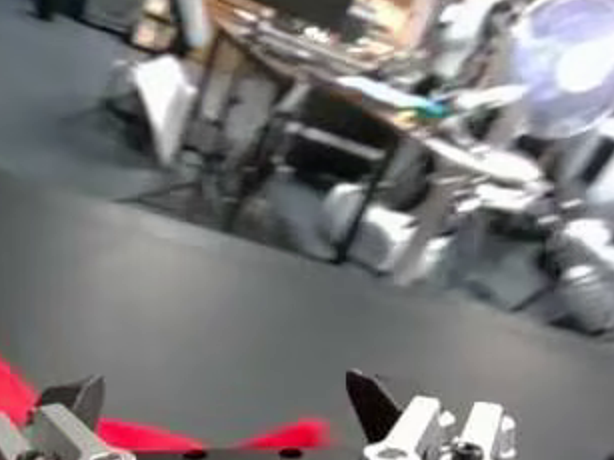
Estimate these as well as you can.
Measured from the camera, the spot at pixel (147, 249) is 0.53 m away.
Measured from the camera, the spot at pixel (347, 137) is 4.17 m away.
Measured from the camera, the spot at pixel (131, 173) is 2.95 m away.
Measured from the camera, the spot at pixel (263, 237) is 2.90 m away.
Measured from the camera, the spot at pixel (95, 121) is 3.39 m away.
